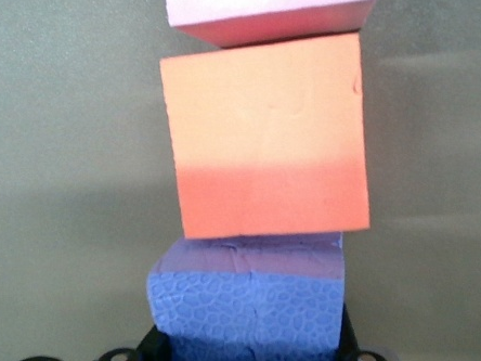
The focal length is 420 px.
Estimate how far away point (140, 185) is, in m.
0.20
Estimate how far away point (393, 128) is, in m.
0.18
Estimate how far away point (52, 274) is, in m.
0.21
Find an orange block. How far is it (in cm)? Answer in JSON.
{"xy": [267, 116], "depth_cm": 12.8}
